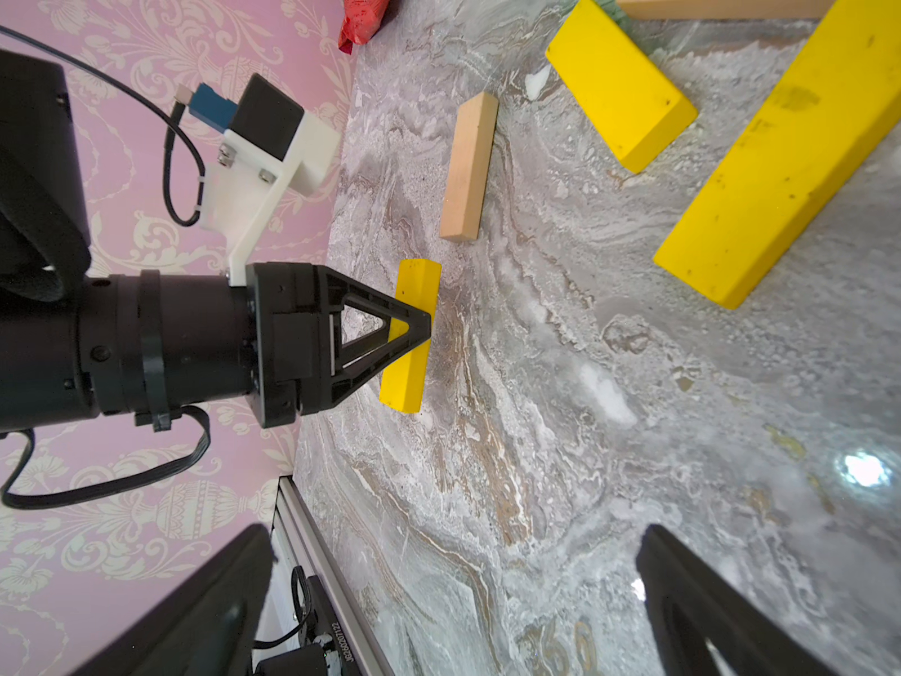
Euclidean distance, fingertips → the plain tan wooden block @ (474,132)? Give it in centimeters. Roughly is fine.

23 cm

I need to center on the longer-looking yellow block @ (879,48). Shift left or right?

right

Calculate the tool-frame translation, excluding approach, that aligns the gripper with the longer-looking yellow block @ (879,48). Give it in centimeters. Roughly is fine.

12 cm right, 11 cm up

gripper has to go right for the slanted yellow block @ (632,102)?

yes

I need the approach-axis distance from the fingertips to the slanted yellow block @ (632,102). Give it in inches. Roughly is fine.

5 in

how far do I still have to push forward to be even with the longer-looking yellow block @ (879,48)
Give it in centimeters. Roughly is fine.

6 cm

